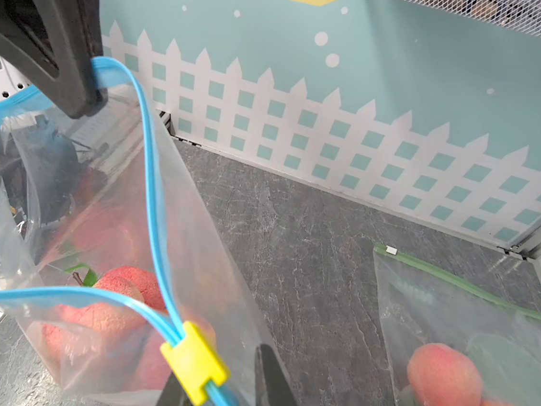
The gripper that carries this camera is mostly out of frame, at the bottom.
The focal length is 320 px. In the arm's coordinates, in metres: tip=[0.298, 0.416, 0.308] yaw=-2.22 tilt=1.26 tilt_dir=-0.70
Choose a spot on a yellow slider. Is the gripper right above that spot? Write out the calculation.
Yellow slider: pixel (195, 364)
Going straight down, the gripper lands at: (226, 377)
Offset right in the picture ≈ -0.011 m
Offset up in the picture ≈ -0.005 m, after correcting for the viewing angle (in raw pixels, the point is above the landing spot)
Picture right, in the arm's axes = (cos(yaw), sin(yaw)) = (cos(-2.22), sin(-2.22)) = (-0.605, -0.797)
Picture up, in the arm's axes = (-sin(yaw), cos(yaw)) = (0.797, -0.605)
Move = offset right · picture right + offset up · picture up = -0.011 · (-0.605, -0.797) + (-0.005) · (0.797, -0.605) = (0.003, 0.012) m
Target = tip + move = (0.298, 0.416) + (0.003, 0.012) = (0.301, 0.428) m
Distance to move = √(0.003² + 0.012²) = 0.012 m
Lined up (within 0.02 m)? 0.012 < 0.02, so yes
